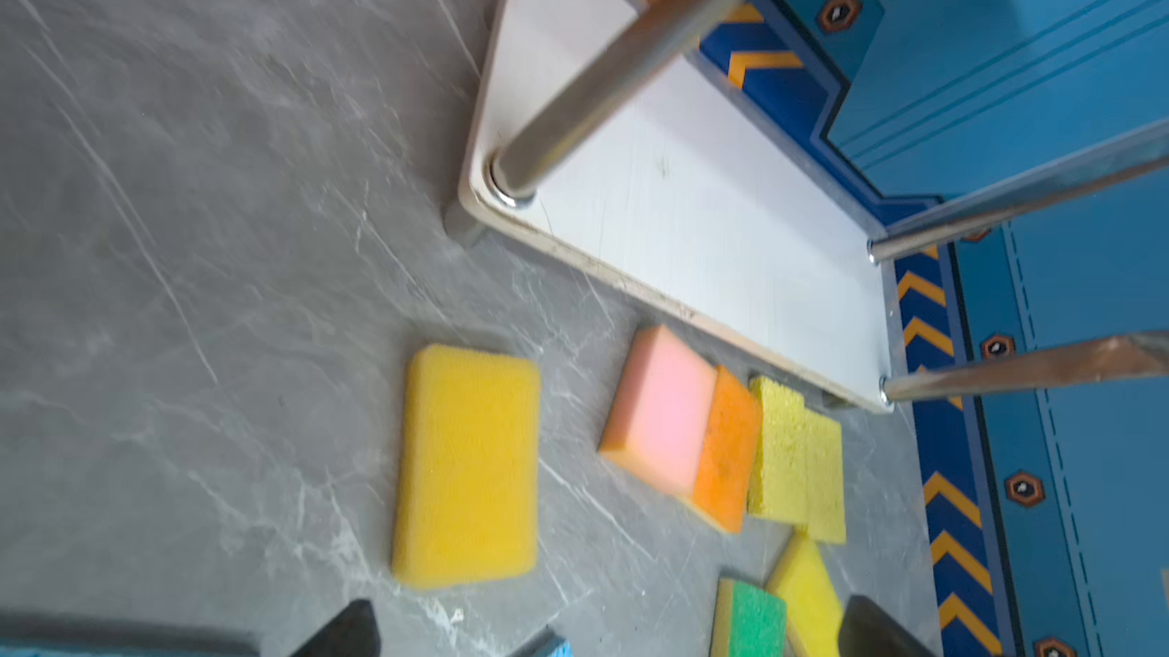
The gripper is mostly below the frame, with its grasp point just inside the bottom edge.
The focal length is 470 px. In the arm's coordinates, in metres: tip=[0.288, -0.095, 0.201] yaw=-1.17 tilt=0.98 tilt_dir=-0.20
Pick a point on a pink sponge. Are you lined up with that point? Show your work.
Pink sponge: pixel (658, 413)
Spot straight below the gripper: (356, 557)
Gap right in the image ≈ 0.176 m
Gap up in the image ≈ 0.080 m
Image right, in the arm's axes = (cos(yaw), sin(yaw)) = (cos(-1.17), sin(-1.17)) = (0.390, -0.921)
Image up, in the arm's axes = (-sin(yaw), cos(yaw)) = (0.921, 0.390)
Move = gap right × image right + gap up × image up = 0.176 × (0.390, -0.921) + 0.080 × (0.921, 0.390) = (0.142, -0.131) m
Target = tip + move = (0.288, -0.095) + (0.142, -0.131) = (0.430, -0.226) m
Length of the move = √(0.142² + (-0.131)²) = 0.193 m
Lined up (within 0.02 m)? 0.193 ≥ 0.02, so no
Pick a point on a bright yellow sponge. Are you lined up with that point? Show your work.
Bright yellow sponge: pixel (776, 499)
Spot straight below the gripper: (356, 557)
Gap right in the image ≈ 0.344 m
Gap up in the image ≈ 0.027 m
Image right, in the arm's axes = (cos(yaw), sin(yaw)) = (cos(-1.17), sin(-1.17)) = (0.390, -0.921)
Image up, in the arm's axes = (-sin(yaw), cos(yaw)) = (0.921, 0.390)
Move = gap right × image right + gap up × image up = 0.344 × (0.390, -0.921) + 0.027 × (0.921, 0.390) = (0.159, -0.306) m
Target = tip + move = (0.288, -0.095) + (0.159, -0.306) = (0.447, -0.401) m
Length of the move = √(0.159² + (-0.306)²) = 0.345 m
Lined up (within 0.02 m)? 0.345 ≥ 0.02, so no
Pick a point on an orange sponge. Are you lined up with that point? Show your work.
Orange sponge: pixel (715, 499)
Spot straight below the gripper: (356, 557)
Gap right in the image ≈ 0.249 m
Gap up in the image ≈ 0.026 m
Image right, in the arm's axes = (cos(yaw), sin(yaw)) = (cos(-1.17), sin(-1.17)) = (0.390, -0.921)
Image up, in the arm's axes = (-sin(yaw), cos(yaw)) = (0.921, 0.390)
Move = gap right × image right + gap up × image up = 0.249 × (0.390, -0.921) + 0.026 × (0.921, 0.390) = (0.121, -0.219) m
Target = tip + move = (0.288, -0.095) + (0.121, -0.219) = (0.409, -0.314) m
Length of the move = √(0.121² + (-0.219)²) = 0.250 m
Lined up (within 0.02 m)? 0.250 ≥ 0.02, so no
